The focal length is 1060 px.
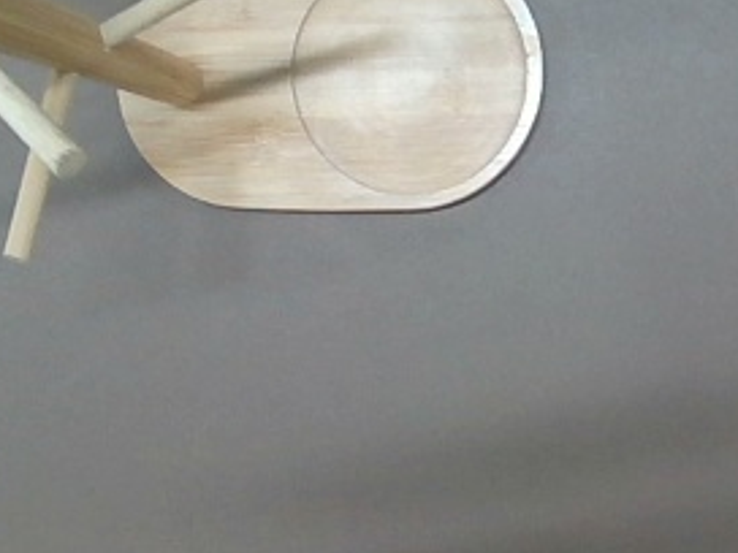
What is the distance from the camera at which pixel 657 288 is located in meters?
0.528

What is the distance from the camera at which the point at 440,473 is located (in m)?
0.553

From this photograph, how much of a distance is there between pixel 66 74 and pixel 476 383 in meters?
0.246

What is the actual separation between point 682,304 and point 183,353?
10.41 inches

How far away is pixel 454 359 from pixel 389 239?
0.070 metres

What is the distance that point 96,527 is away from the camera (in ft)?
1.933

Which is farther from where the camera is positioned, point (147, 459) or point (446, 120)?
point (147, 459)

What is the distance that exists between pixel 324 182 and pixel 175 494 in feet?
0.618

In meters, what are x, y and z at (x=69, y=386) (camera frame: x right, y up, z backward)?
(-0.160, -0.061, -0.588)

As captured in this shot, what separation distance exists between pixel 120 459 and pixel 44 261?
0.113 metres

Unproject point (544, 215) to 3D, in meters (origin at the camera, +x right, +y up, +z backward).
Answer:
(0.090, 0.031, -0.537)

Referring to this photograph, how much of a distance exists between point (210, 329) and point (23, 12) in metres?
0.226

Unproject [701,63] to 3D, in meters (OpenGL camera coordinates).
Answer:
(0.166, 0.106, -0.519)

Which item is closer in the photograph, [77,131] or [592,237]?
[592,237]

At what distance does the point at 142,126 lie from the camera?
1.859 feet

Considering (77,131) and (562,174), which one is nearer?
(562,174)

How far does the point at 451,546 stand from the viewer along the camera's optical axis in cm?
55.4

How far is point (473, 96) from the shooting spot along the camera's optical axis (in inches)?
21.01

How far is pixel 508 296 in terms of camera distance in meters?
0.542

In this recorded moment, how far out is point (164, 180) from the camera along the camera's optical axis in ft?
1.859

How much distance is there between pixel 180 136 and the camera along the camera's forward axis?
0.564m
